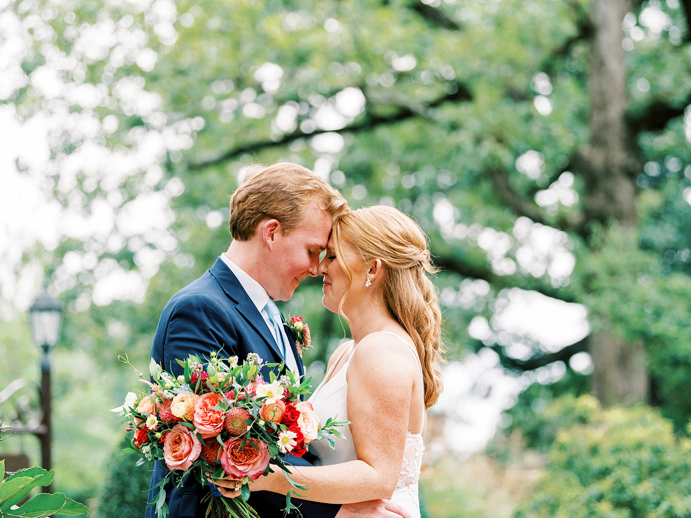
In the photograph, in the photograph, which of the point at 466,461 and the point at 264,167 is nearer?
the point at 264,167

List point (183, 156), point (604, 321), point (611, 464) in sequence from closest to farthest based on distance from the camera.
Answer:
point (611, 464)
point (604, 321)
point (183, 156)

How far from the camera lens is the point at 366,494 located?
274 cm

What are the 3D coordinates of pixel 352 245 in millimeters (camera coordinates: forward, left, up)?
(3210, -35, 64)

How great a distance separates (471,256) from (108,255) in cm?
692

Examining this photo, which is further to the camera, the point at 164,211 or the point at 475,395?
the point at 475,395

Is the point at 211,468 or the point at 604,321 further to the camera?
the point at 604,321

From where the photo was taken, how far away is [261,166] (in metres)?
3.28

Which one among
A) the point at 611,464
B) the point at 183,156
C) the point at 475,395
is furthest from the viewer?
the point at 475,395

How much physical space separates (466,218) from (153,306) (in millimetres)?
6556

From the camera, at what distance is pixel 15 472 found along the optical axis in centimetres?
237

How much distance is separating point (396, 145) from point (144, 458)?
1090 centimetres

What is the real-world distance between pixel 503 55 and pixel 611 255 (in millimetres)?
3619

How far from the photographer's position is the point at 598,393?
1158 cm

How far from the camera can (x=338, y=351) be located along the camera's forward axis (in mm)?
3742

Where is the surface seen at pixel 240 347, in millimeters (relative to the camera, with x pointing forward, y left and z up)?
(2829, 449, -377)

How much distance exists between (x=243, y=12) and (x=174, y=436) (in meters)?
10.2

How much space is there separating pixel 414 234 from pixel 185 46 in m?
9.48

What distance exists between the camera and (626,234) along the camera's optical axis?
10.0 meters

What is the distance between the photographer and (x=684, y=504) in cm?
684

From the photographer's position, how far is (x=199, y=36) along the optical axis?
11.7 m

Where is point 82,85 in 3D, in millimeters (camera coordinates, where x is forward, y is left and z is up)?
(11177, 4457, 2934)

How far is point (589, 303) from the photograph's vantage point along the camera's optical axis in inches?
374
